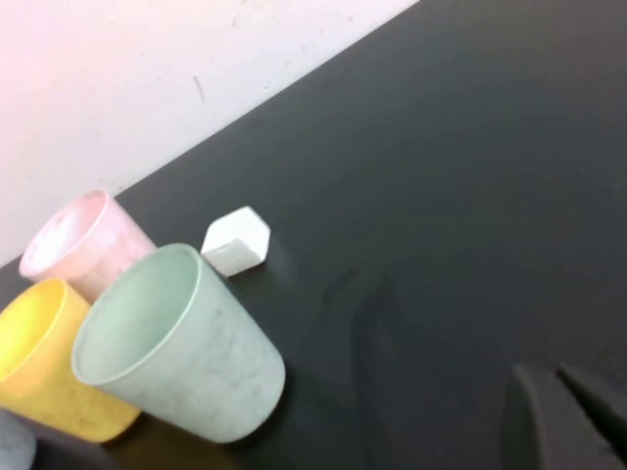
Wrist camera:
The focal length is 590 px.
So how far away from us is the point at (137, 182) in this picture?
61.8 centimeters or so.
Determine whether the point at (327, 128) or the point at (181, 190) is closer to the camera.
That's the point at (327, 128).
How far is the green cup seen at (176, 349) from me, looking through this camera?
Somewhere near 25.2 centimeters.
